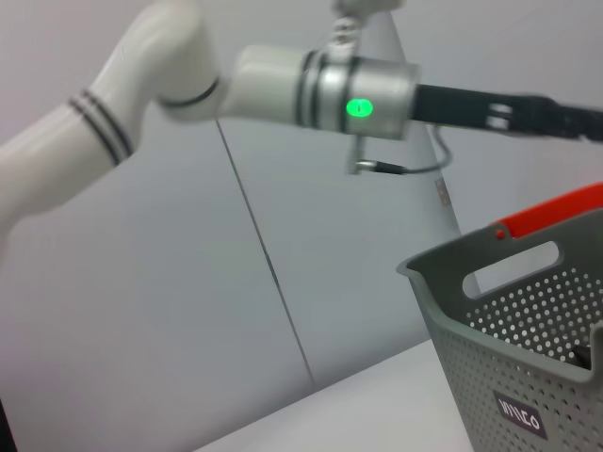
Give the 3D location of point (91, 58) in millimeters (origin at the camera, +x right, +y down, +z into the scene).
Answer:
(-286, -224, 764)

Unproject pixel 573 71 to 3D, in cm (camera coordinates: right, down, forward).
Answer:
(34.8, -20.5, 75.5)

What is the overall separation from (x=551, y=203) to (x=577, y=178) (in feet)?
0.742

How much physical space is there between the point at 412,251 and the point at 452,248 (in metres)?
0.320

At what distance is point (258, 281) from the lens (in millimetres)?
838

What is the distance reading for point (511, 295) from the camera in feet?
1.940

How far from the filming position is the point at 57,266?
0.767 m

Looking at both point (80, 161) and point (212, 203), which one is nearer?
point (80, 161)

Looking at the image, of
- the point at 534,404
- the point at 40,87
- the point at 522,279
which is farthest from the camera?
the point at 40,87

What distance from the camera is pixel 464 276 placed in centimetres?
57.7

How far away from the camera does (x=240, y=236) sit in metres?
0.828

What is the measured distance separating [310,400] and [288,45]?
0.506 m

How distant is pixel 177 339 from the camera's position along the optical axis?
81.0cm

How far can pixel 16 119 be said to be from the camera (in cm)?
74.8

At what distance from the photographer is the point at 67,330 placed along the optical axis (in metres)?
0.775

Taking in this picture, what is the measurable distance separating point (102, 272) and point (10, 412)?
217 mm

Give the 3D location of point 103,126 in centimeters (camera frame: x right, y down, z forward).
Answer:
(-15.3, -7.6, 43.1)

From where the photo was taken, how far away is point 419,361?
2.633 ft

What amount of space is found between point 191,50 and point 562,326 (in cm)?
45.4

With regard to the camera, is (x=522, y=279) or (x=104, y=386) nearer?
(x=522, y=279)

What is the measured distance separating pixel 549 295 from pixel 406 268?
0.189 metres

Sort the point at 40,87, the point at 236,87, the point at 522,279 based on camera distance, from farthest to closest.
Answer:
the point at 40,87 → the point at 522,279 → the point at 236,87

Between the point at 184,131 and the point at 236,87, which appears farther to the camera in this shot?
the point at 184,131
